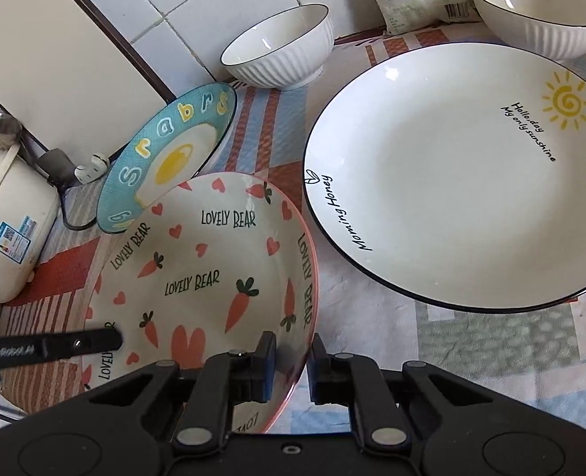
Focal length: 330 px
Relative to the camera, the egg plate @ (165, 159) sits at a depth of 349 millimeters.
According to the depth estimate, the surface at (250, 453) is 51 millimeters from the camera.
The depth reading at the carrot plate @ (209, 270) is 203 millimeters.
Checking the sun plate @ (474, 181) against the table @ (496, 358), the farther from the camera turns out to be the sun plate.
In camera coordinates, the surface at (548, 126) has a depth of 154 millimeters.
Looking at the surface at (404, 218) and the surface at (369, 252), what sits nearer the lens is the surface at (369, 252).
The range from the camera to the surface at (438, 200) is 172 millimeters.
